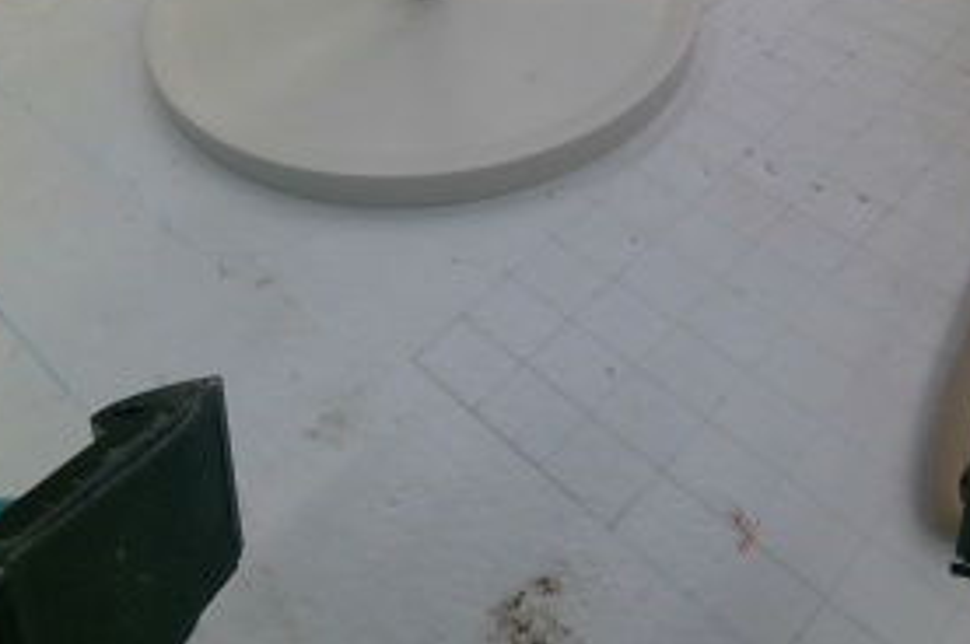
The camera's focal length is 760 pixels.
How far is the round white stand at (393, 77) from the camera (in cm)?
27.0
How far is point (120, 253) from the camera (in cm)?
24.1
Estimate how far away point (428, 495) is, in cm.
19.5
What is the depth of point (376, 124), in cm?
25.2
